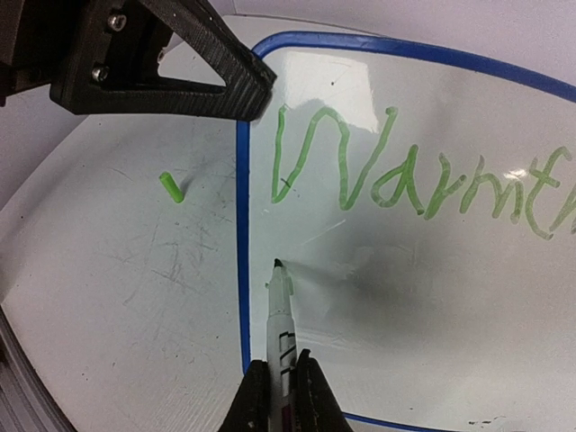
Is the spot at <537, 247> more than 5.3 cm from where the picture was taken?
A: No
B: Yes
B
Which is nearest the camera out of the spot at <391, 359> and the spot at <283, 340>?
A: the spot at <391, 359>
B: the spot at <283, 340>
B
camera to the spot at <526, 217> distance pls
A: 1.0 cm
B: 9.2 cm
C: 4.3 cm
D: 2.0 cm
B
